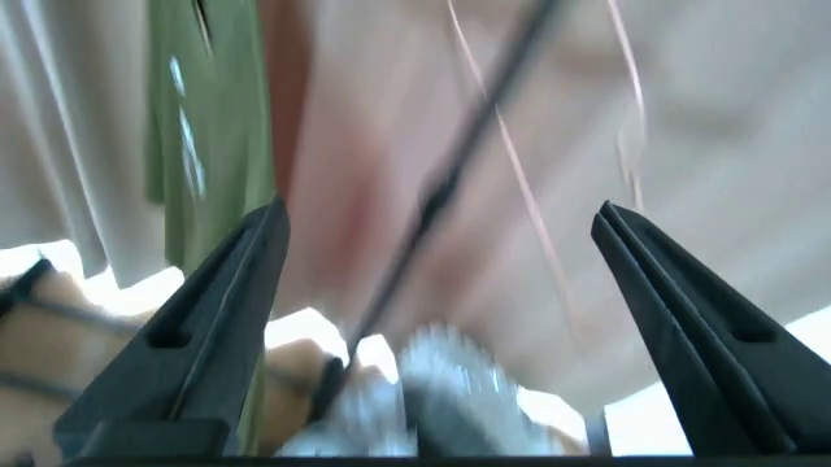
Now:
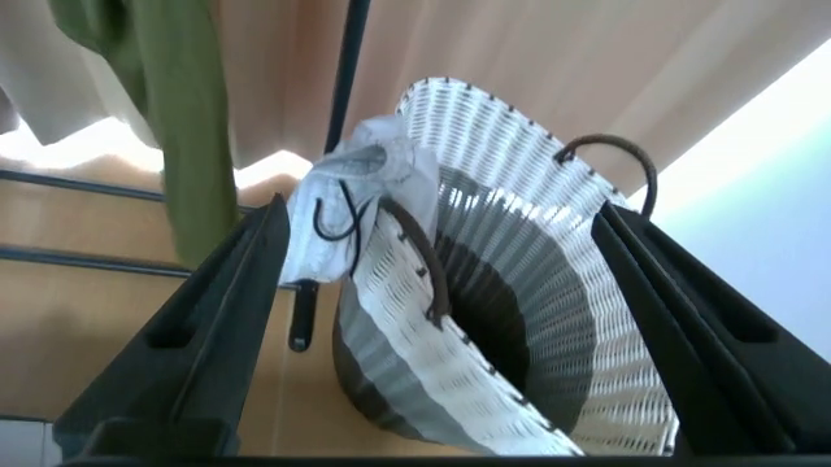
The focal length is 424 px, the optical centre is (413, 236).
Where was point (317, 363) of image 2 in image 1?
out of view
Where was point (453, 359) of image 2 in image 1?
out of view
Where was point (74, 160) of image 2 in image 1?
[140, 307]
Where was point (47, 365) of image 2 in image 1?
out of view
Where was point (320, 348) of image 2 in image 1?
out of view
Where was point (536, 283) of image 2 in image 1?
out of view
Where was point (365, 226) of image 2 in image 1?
out of view
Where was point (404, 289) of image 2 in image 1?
out of view
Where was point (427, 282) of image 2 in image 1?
out of view
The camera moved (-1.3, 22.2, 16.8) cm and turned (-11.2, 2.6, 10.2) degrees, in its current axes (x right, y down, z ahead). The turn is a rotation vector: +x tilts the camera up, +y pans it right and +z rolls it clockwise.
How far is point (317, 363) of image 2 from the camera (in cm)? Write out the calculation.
Match in image 1: out of view, so can't triangulate
Depth by eye ~ 72.5 cm
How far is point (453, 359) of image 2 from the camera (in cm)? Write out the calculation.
Match in image 1: out of view, so can't triangulate
Depth by eye ~ 41.0 cm
